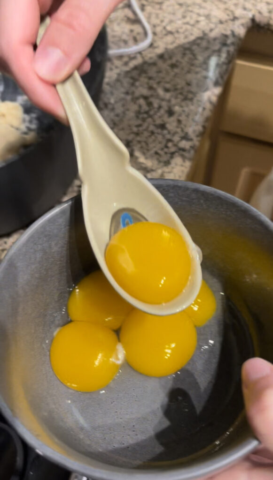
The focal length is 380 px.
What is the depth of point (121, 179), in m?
0.185
